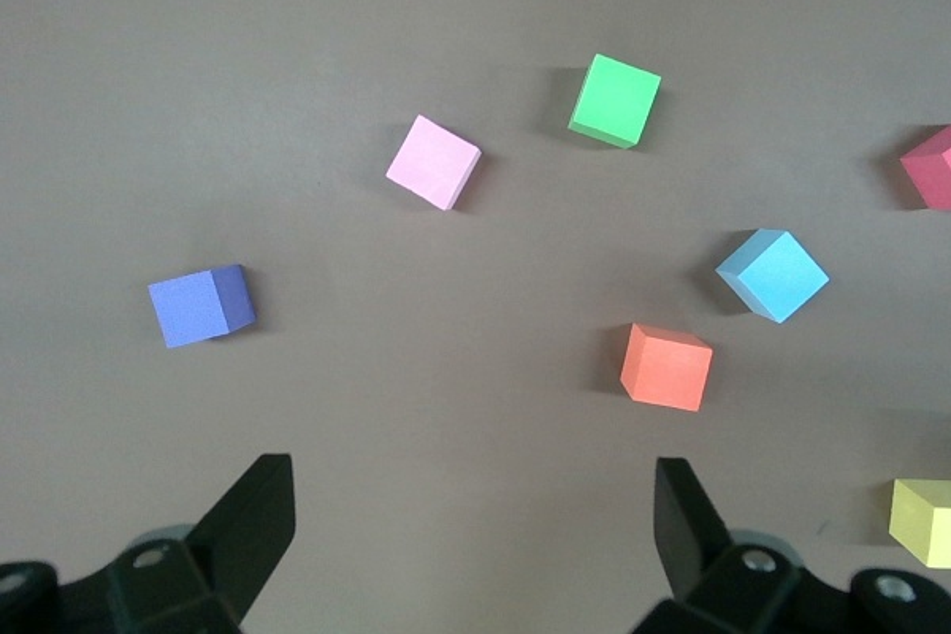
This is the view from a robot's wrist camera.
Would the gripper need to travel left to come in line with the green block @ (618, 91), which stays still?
nope

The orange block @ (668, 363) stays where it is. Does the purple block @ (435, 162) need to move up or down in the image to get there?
down

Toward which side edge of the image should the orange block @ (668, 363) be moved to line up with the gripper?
left

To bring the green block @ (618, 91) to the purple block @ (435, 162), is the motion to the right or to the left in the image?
left

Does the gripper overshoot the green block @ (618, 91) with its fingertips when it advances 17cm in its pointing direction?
nope

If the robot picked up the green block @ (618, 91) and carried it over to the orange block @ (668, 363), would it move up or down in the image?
down

